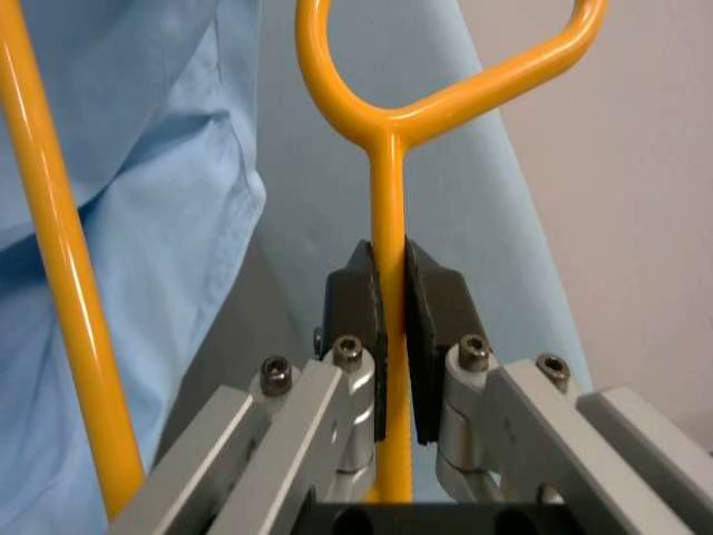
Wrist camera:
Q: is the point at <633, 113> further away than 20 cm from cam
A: yes
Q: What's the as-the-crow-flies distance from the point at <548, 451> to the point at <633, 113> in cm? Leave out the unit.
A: 62.6
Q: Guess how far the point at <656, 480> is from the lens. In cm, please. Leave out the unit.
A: 6.1
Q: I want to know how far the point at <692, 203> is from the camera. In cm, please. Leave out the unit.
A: 52.2
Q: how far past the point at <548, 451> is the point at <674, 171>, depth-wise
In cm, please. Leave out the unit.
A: 46.0
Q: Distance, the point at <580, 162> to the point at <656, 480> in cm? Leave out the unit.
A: 60.0
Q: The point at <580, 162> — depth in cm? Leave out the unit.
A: 56.0
